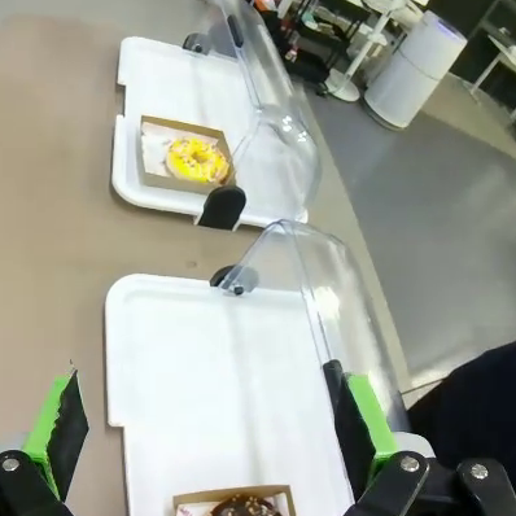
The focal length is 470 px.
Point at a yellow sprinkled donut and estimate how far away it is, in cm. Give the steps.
Location: (195, 160)
Opposite edges: (167, 155), (228, 165)
Apparent span = sqrt((228 - 167)^2 + (165 - 155)^2) = 62 px
True span: about 9.5 cm
Distance from the camera = focal length * true span / apparent span = 470 * 9.5 / 62 = 72.0 cm
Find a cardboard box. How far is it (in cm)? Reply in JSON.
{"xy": [192, 507], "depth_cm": 40.9}
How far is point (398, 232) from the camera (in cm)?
242.2
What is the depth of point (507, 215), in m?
3.174
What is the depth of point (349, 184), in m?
2.520
